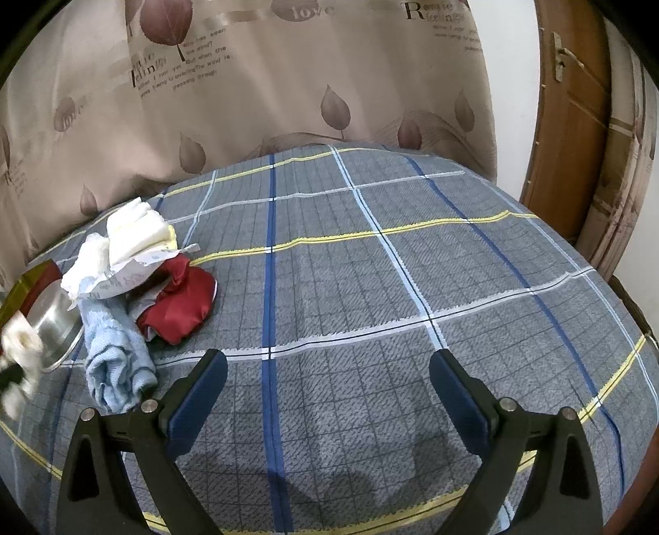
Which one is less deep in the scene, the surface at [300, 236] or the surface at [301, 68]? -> surface at [300, 236]
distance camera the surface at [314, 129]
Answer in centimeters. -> 42.1
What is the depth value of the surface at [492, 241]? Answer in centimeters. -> 21.5
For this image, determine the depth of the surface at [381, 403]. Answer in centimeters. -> 11.5
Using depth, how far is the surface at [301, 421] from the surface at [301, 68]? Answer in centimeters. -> 47.2
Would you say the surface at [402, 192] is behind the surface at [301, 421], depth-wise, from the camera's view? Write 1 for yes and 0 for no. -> 1
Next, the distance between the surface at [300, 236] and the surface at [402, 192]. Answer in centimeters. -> 14.5
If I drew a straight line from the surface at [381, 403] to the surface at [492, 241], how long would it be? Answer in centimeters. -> 19.5
